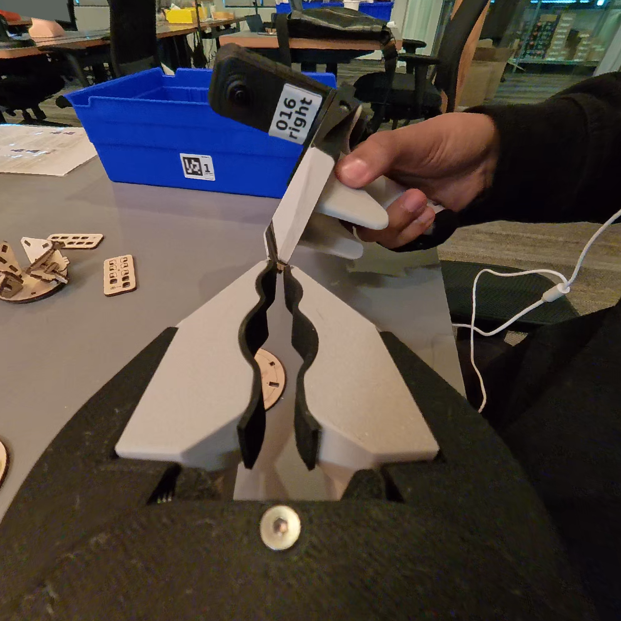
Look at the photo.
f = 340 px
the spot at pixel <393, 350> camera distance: 9.1 centimeters.
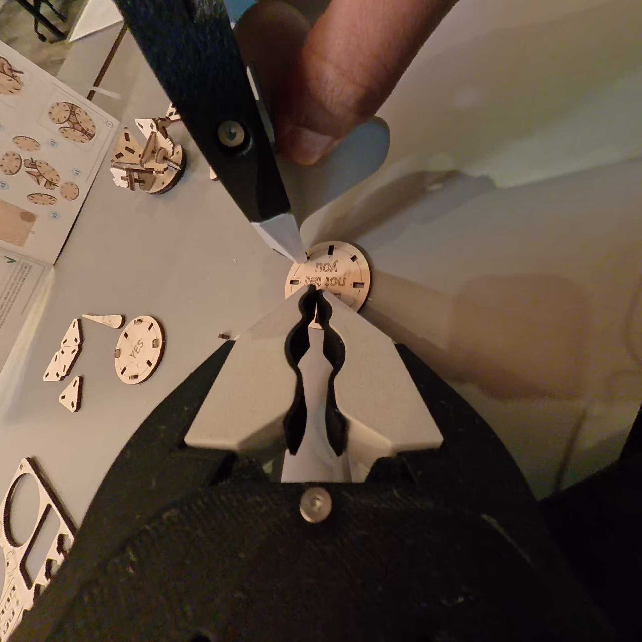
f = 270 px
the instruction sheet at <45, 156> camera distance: 27.8 centimeters.
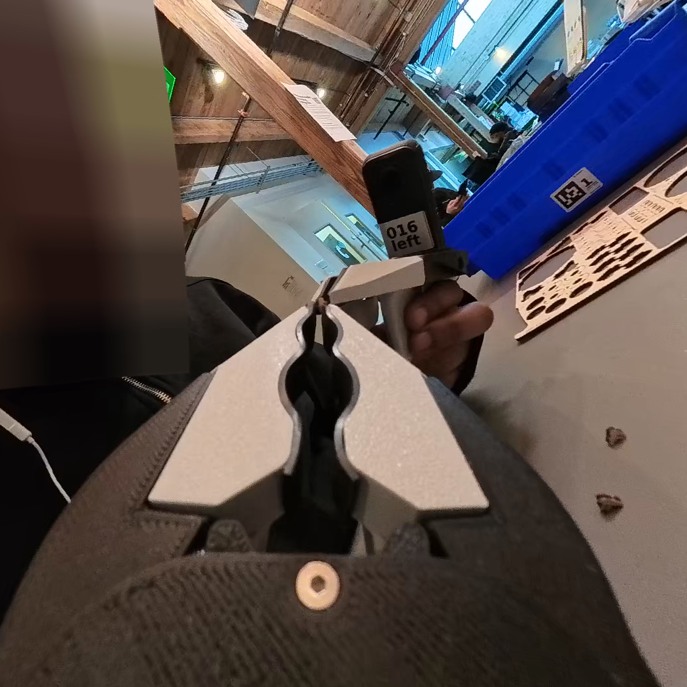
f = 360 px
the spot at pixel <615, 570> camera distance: 12.2 centimeters.
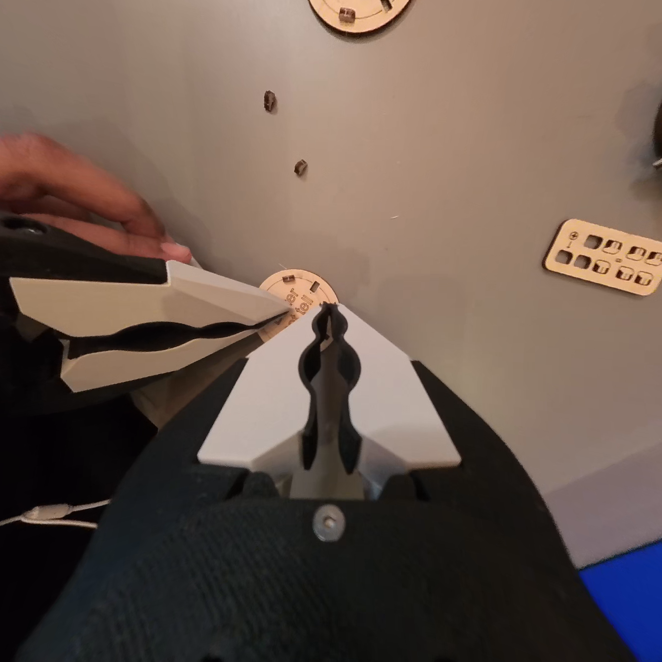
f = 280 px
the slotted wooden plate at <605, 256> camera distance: 13.7 centimeters.
